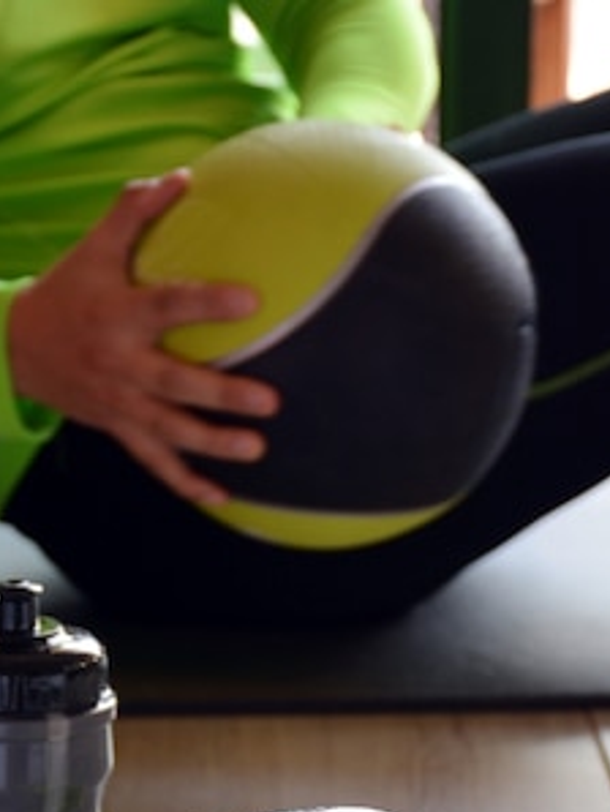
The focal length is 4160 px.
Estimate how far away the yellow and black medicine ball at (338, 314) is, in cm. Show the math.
Edge pixels: (333, 122), (333, 549)
Real span ~ 20.6 cm
Apparent span = 549 - 122 = 427 px
Distance from the camera = focal length * real span / apparent span = 4160 * 20.6 / 427 = 200.7 cm
